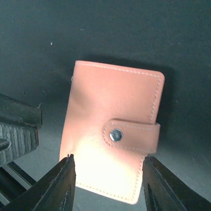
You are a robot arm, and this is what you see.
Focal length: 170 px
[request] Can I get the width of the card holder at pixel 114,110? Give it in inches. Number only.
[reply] 3.1
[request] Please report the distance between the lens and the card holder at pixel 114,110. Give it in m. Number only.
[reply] 0.134
